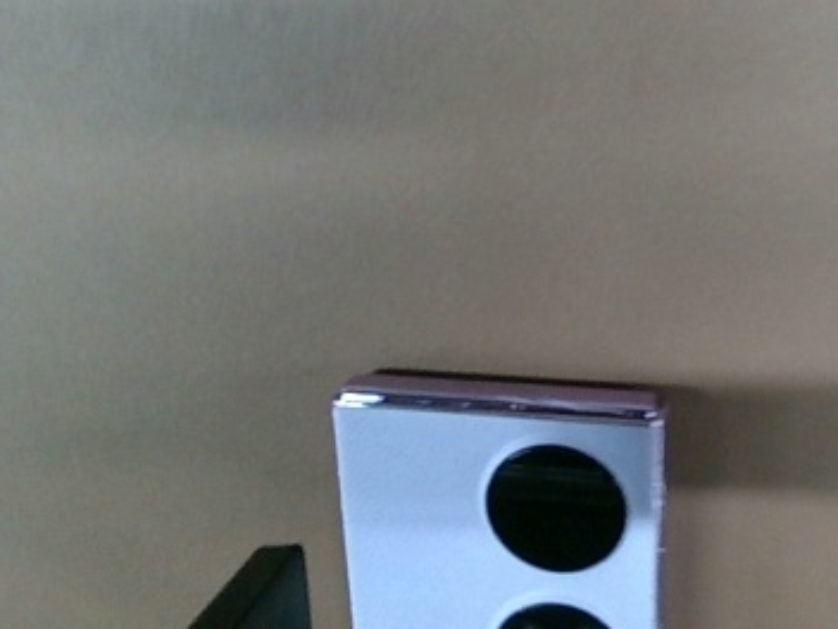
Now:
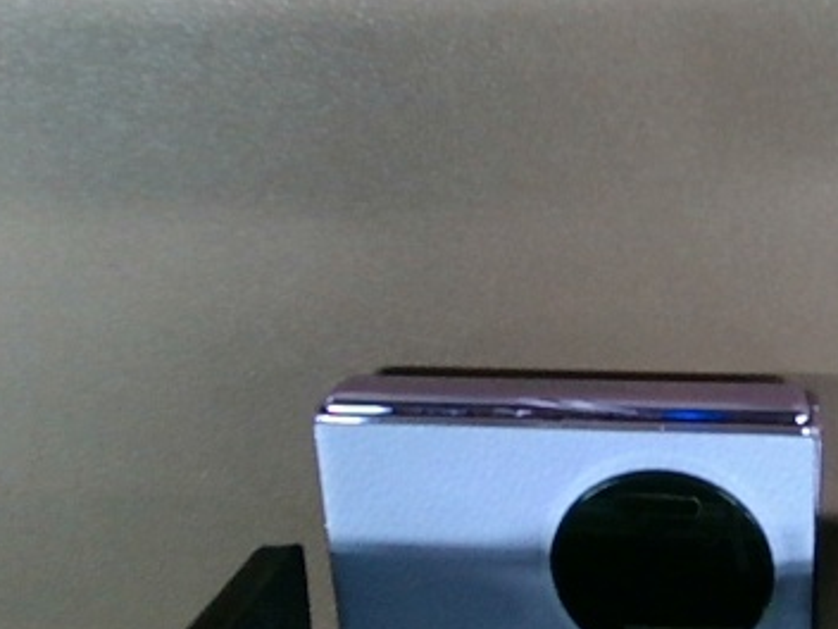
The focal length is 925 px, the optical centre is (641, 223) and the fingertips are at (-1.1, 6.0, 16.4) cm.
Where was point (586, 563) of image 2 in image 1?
[507, 502]
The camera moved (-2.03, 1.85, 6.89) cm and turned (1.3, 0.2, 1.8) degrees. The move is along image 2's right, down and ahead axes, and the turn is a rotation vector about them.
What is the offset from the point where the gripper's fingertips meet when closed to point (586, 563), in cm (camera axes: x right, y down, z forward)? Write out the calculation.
In image 1: (507, 502)
Lens distortion: small
With the camera's turn undone = (507, 502) rotated by (-1.3, -0.2, -1.8) degrees = (512, 529)
Disparity in x = 512 − 586 = -74 px
Pixels from centre = 512 − 641 = -129 px
Depth = (focal length × move right − pixels from centre × move ahead) / disparity = (925 × (-2.03) − (-129) × 6.89) / (-74) = (-1877.75 − (-888.81)) / (-74) = -988.94 / (-74) = 13.4 cm
Right of the camera = (x − centre x) × depth / focal length = (586 − 641) × 13.4 / 925 = -0.8 cm
Down from the camera = (y − centre y) × depth / focal length = (563 − 223) × 13.4 / 925 = 4.9 cm
From the fingertips = (right, down, depth) − fingertips = (-0.8, 4.9, 13.4) − (-1.1, 6.0, 16.4) = (0.3, -1.1, -3.0) cm
Between the fingers? maybe
